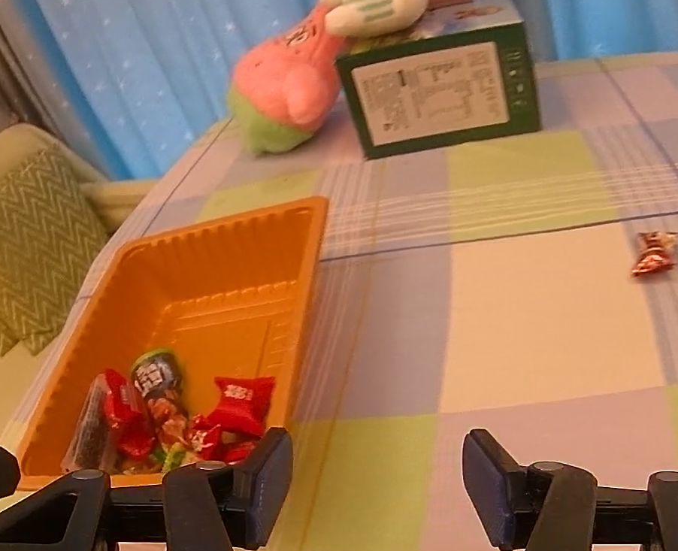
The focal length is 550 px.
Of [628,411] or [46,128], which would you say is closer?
[628,411]

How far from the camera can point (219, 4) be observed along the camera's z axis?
39.04 inches

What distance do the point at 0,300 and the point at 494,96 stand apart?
1.149 meters

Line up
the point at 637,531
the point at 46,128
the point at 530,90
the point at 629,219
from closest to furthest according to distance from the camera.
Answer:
the point at 637,531, the point at 629,219, the point at 530,90, the point at 46,128

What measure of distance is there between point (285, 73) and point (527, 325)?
1.455ft

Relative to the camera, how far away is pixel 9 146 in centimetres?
129.4

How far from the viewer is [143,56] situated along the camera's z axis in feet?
4.006

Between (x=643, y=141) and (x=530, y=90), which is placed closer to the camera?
(x=643, y=141)

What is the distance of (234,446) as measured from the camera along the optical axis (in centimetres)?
34.7

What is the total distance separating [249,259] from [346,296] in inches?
3.83

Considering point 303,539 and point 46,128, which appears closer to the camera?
point 303,539

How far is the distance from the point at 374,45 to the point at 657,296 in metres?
0.381

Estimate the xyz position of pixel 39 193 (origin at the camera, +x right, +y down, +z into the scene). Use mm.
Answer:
(-726, -205, 1221)

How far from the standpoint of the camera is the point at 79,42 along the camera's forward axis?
48.93 inches

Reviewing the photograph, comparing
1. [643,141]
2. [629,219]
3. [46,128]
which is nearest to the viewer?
[629,219]

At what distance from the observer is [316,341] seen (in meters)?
0.432

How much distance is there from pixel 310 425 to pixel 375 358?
69 mm

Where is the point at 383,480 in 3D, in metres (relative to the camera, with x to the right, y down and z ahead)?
(0.026, 0.122, 0.320)

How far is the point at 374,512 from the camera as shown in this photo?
305 millimetres

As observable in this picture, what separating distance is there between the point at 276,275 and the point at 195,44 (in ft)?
2.743

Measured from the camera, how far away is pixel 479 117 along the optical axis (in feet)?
1.889

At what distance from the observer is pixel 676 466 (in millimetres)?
258

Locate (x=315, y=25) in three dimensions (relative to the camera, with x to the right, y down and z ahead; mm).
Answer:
(-34, -324, 682)
